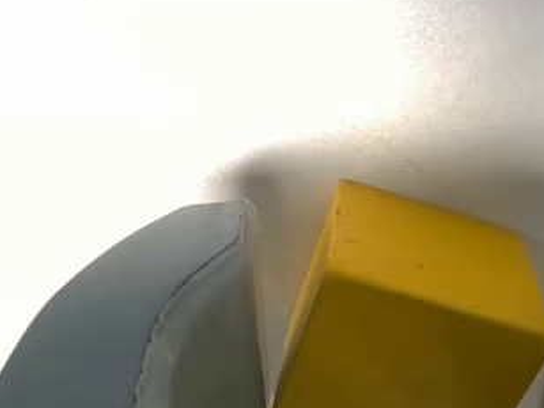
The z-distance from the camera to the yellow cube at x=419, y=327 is 4.4 inches.
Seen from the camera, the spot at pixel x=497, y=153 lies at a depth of 5.6 inches.
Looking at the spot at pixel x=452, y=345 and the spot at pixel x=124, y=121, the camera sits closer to the spot at pixel x=452, y=345.
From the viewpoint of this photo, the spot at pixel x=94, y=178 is 6.2 inches away.
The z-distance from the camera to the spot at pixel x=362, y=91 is 5.5 inches.
